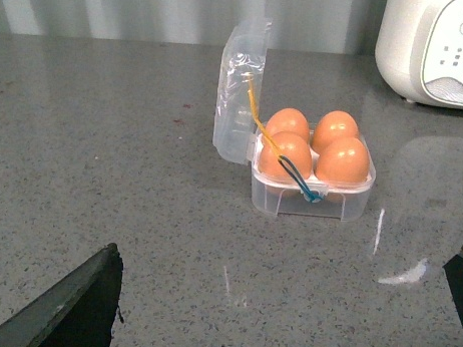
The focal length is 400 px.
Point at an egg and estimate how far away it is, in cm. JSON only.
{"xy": [337, 125], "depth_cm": 34.4}
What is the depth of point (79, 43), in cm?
72.6
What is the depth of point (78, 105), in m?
0.491
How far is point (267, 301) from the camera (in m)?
0.253
